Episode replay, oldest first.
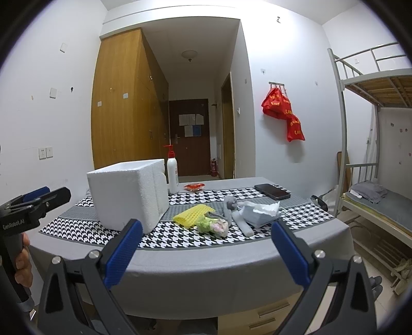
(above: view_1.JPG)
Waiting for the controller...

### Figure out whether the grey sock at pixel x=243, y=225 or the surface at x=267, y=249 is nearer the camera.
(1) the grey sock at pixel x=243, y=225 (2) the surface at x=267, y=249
2

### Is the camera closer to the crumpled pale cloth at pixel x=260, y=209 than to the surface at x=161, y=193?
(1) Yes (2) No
1

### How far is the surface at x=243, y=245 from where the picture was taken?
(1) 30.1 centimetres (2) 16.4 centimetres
1

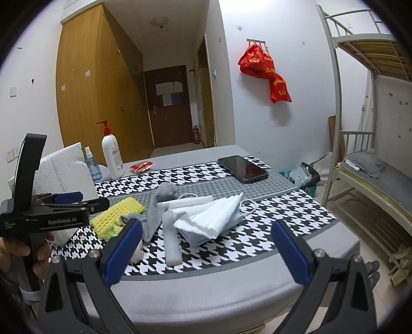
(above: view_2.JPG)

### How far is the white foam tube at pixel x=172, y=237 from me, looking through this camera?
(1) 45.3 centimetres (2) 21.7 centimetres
2

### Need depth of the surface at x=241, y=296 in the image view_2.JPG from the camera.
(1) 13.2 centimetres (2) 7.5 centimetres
1

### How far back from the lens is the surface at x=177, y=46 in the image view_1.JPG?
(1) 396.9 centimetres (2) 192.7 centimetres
2

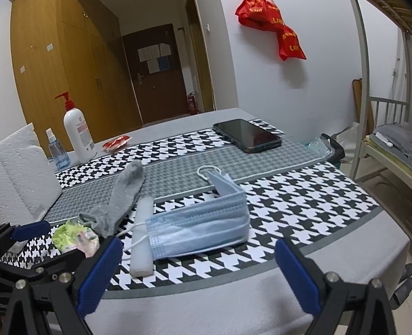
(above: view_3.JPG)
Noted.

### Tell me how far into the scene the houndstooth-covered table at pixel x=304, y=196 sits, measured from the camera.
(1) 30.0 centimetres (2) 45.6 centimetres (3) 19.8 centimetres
3

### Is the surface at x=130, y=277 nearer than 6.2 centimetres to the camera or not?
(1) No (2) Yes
1

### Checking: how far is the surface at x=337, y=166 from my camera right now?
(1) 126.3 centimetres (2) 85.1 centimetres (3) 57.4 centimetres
1

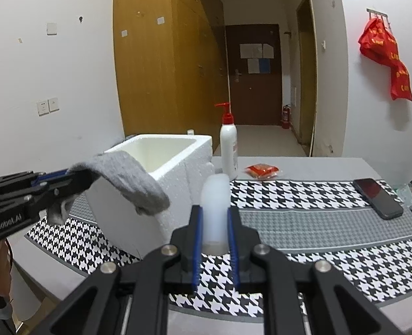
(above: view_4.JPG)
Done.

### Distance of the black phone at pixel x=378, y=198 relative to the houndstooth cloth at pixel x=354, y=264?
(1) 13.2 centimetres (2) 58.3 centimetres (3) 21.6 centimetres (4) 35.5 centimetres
3

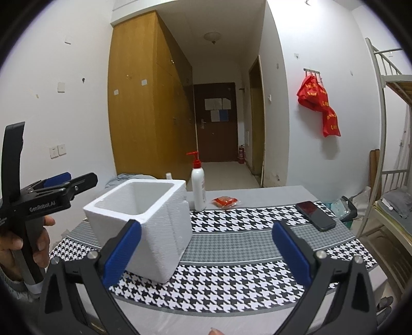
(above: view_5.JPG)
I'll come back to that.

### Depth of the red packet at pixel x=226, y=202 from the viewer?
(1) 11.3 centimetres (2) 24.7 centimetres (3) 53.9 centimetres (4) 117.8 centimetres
3

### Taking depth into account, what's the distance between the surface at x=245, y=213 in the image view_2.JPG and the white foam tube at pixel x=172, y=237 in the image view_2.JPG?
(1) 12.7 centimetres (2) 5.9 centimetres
1

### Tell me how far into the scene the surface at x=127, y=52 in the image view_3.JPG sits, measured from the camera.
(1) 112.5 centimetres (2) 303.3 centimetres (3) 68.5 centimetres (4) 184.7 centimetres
2

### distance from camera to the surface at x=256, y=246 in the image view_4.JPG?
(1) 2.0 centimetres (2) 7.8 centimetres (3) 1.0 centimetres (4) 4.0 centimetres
2

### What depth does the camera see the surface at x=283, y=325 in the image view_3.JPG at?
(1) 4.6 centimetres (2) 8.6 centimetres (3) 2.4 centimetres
2

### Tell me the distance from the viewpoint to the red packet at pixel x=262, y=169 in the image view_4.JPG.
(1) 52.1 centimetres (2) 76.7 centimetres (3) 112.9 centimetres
1

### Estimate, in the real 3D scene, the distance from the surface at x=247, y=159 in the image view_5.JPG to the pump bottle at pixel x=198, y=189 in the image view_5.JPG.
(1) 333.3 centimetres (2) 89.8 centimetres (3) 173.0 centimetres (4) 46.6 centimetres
1

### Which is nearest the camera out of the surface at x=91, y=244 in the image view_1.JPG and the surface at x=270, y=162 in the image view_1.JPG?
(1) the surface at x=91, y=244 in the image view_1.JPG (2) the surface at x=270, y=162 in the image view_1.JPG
1

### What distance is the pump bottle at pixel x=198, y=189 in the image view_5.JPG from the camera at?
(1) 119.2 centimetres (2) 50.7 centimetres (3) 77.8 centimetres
2

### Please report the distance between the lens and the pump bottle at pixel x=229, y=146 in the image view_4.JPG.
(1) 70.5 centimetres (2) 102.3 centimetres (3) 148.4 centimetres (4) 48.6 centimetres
4

